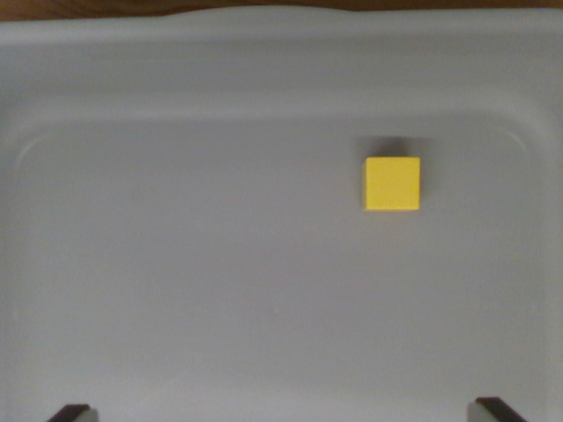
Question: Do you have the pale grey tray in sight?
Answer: yep

